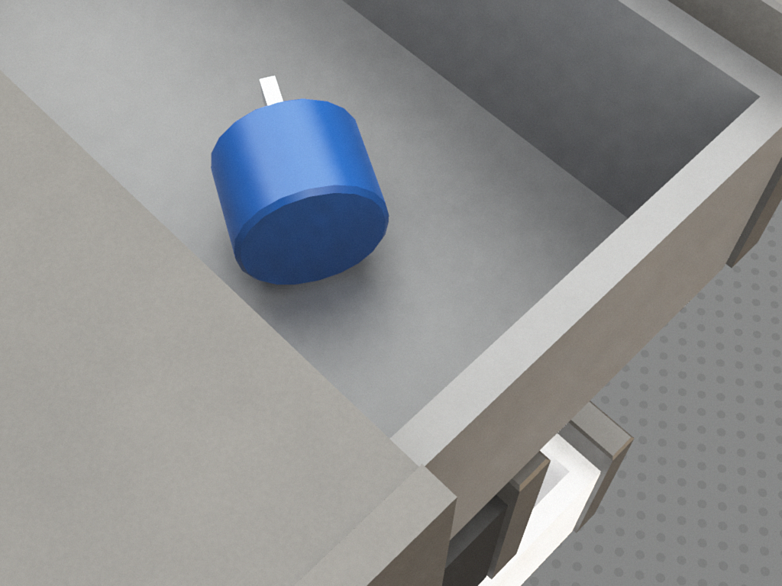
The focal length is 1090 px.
Input: From the camera, how far is the plug at (297, 190)? Answer in a sentence.
Output: It's about 25.4 centimetres away.
Input: is the spot at (56, 140) behind the spot at (438, 258) depth-wise
(yes/no)
Output: no
Input: am i right that the spot at (347, 303) is further from camera than the spot at (96, 318)
(yes/no)
Output: yes
Input: distance camera the spot at (179, 529)
Tell me briefly.
Output: Roughly 16.0 centimetres from the viewpoint.
Input: In this photo, does the spot at (129, 134) lie less than 50 centimetres from the point the shot was taken from? (yes/no)
Output: yes
